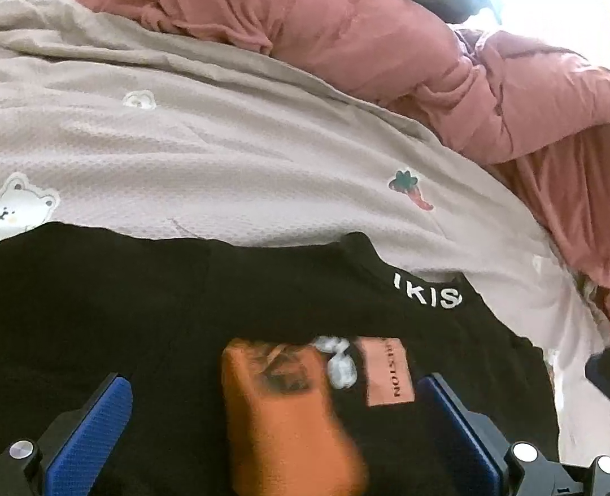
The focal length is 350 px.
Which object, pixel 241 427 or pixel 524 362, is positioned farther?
pixel 524 362

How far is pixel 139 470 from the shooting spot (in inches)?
4.36

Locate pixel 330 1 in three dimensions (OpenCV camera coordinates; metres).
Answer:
(0.041, -0.317, 0.365)

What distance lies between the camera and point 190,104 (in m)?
0.320

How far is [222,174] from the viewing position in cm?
26.4

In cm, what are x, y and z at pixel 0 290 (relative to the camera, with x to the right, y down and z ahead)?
(-14.4, 1.6, 11.8)

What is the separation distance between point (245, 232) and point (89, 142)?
0.145m

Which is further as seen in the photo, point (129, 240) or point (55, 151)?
point (55, 151)

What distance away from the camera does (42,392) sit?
10.8cm

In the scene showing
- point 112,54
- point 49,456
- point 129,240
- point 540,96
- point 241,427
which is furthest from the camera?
point 540,96

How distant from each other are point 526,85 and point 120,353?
2.003ft

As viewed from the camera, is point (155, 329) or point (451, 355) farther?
point (451, 355)

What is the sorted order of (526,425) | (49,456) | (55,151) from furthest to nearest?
(526,425)
(55,151)
(49,456)

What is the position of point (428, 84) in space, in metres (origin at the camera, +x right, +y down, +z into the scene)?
(0.183, -0.241, 0.449)

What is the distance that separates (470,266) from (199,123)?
1.038 feet

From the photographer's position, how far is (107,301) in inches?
5.75

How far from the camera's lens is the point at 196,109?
0.319 meters

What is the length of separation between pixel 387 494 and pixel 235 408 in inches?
3.78

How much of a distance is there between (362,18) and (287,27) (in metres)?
0.106

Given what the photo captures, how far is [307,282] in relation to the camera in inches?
9.14

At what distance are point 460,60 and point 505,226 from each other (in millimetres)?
269

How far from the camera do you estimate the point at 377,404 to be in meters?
0.193

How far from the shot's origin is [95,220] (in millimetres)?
193
